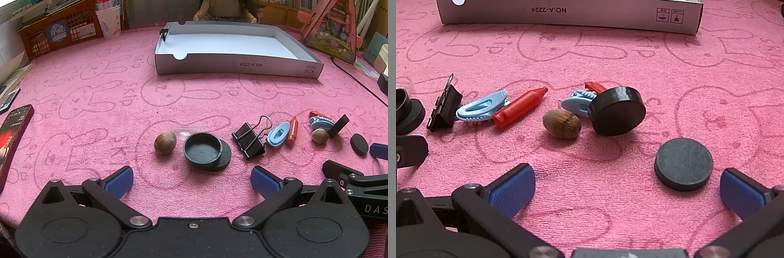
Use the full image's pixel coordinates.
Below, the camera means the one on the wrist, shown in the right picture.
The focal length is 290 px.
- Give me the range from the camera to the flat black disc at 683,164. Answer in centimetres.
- 16.1 centimetres.
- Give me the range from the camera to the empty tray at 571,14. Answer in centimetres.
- 28.3 centimetres.
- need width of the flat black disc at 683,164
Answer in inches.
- 1.3 inches.
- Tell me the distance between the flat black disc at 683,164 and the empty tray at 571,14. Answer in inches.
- 7.7 inches.
